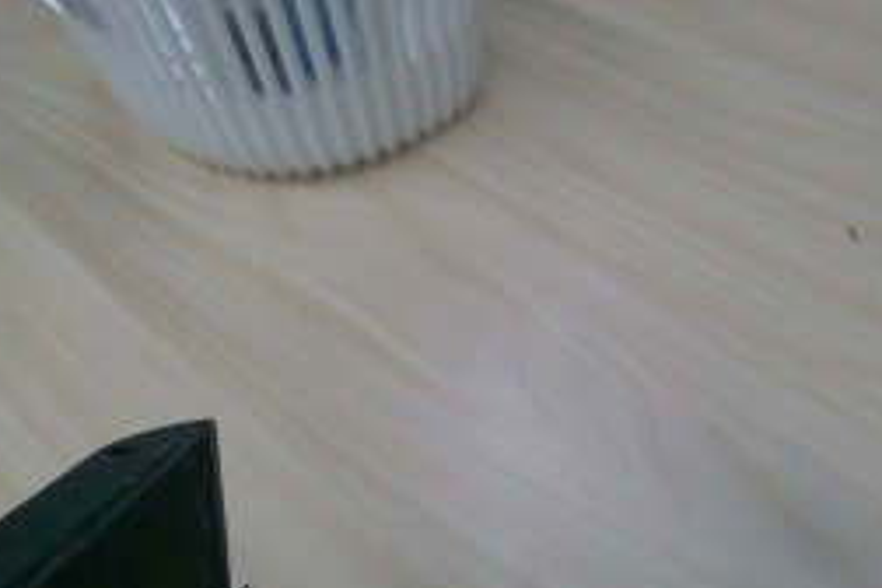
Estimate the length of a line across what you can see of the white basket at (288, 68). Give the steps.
Real size: about 11.9 cm
Opposite edges: (99, 71), (477, 71)
Apparent size = 477 - 99 = 378 px
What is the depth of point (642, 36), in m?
0.286
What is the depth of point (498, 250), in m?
0.225
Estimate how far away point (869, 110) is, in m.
0.253
